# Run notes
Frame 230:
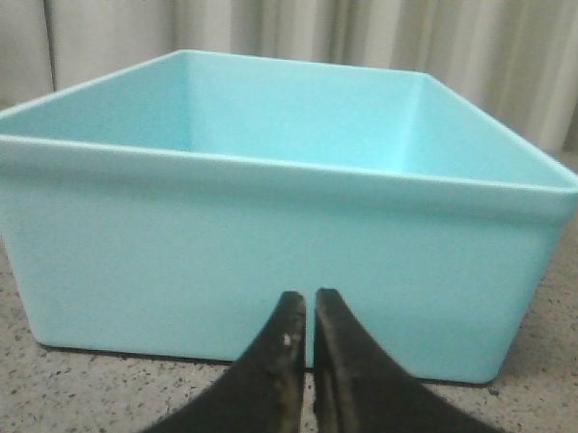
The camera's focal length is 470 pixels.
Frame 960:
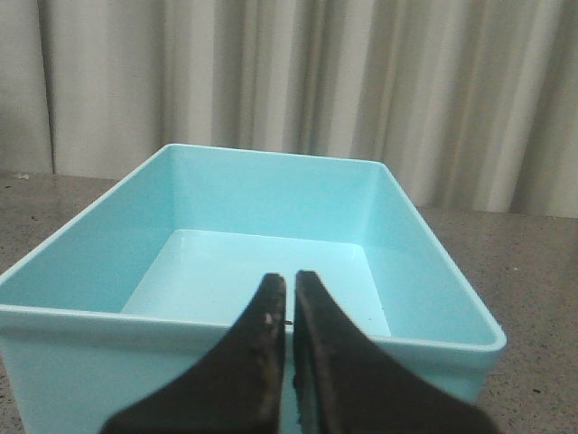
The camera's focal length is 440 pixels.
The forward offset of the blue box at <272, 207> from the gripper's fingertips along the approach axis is 14.6 in.
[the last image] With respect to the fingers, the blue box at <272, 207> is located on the left.
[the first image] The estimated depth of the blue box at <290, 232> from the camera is 7.4 in.
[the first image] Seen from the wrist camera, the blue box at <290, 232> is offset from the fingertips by 0.2 in left.
